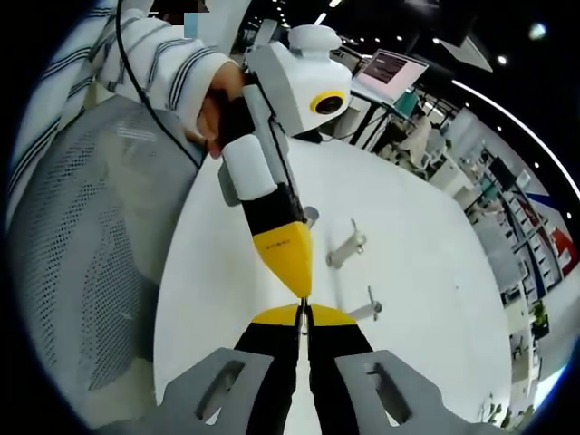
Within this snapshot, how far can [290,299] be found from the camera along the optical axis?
20.7 cm

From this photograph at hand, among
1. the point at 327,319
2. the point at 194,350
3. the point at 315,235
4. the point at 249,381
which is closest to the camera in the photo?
the point at 249,381

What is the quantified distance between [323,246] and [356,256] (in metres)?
0.06

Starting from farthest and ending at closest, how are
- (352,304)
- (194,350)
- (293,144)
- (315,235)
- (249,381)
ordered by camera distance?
(293,144) > (315,235) > (352,304) > (194,350) > (249,381)

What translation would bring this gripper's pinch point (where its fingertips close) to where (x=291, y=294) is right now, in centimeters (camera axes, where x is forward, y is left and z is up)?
(8.6, 1.4, -2.3)

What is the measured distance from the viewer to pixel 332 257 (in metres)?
0.25

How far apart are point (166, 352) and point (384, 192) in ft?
1.72

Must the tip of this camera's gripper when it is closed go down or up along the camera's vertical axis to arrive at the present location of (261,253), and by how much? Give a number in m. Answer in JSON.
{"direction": "up", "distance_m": 0.045}

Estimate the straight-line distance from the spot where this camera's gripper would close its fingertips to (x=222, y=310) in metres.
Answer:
0.10

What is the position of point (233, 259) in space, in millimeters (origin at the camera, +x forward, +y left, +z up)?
(210, 77, -45)

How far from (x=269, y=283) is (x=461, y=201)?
414.9cm

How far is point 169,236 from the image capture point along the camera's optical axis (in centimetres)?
20.3

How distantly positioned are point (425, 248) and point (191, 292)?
46.3 centimetres

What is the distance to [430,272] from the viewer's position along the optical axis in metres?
0.33

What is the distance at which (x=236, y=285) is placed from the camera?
0.636 feet

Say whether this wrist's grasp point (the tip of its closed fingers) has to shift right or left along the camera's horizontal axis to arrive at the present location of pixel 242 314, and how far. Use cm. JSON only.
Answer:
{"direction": "left", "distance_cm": 6.4}

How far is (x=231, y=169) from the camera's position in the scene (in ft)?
0.29

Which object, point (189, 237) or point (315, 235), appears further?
point (315, 235)

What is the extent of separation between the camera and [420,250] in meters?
0.37

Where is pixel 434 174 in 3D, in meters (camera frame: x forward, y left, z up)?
(2.832, -2.489, 0.859)

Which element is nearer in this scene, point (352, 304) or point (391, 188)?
point (352, 304)

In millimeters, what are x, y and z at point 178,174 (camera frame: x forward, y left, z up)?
(231, 176, 67)

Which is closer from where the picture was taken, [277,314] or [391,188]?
[277,314]

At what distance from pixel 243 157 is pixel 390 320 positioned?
0.28 m

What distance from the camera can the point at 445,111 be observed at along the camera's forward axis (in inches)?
138.93

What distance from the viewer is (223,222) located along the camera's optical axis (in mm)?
235

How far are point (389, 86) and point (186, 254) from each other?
81.9 cm
